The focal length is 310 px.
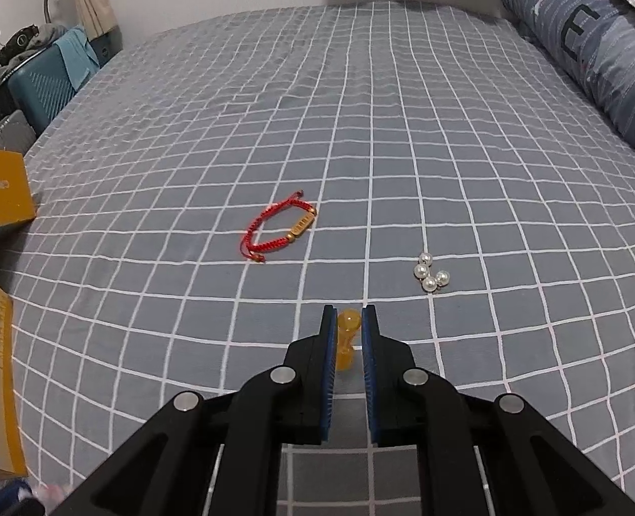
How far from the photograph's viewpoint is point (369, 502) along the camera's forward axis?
0.14 metres

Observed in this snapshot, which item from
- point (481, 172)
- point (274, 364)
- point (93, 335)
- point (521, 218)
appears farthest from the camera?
point (481, 172)

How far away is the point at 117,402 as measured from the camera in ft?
0.64

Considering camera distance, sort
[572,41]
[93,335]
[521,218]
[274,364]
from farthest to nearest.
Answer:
1. [572,41]
2. [521,218]
3. [93,335]
4. [274,364]

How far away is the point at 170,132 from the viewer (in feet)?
1.47

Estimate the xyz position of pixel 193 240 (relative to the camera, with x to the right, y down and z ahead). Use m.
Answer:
(-0.122, -0.015, 0.289)

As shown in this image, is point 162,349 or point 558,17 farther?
point 558,17

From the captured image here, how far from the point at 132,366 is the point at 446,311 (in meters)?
0.25

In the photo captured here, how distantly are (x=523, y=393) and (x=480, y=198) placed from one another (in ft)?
0.65

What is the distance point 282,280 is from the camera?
0.816ft

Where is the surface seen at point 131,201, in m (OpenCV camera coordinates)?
(-0.240, -0.067, 0.342)

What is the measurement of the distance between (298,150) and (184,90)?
0.40 meters

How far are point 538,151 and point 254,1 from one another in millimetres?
968

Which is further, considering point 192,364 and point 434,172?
point 434,172

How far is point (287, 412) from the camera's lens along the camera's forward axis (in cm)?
7.3

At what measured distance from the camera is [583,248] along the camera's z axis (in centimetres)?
22.6

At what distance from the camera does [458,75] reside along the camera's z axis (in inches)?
19.43

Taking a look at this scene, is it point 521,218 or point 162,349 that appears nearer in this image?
point 162,349

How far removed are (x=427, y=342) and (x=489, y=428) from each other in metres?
0.15

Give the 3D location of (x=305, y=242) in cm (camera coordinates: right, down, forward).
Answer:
(-1.1, -1.4, 27.1)

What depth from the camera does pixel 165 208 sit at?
32.4 cm

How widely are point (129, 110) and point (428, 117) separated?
62.6cm

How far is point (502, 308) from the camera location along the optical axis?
0.21 meters
